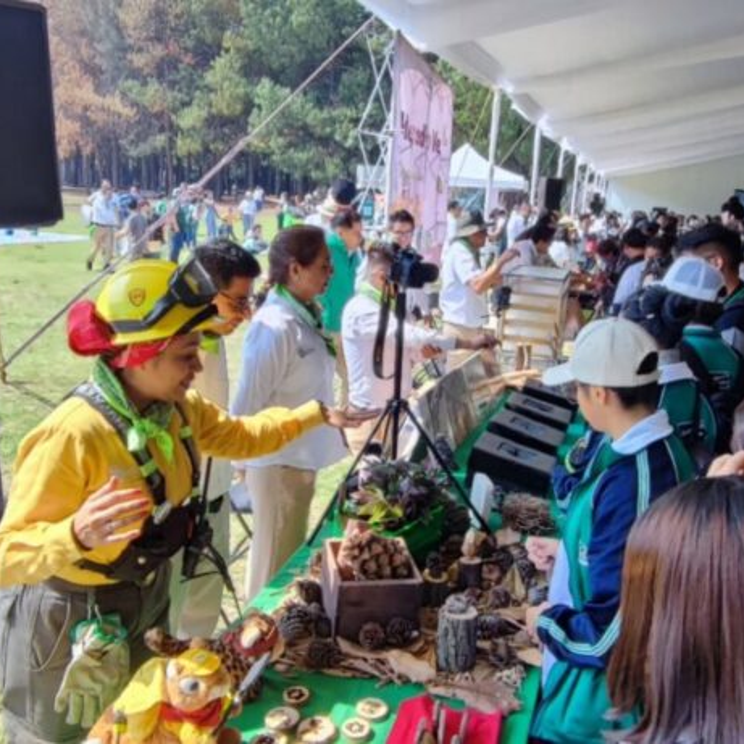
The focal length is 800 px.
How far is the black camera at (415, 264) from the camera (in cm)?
299.8
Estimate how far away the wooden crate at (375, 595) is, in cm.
213.1
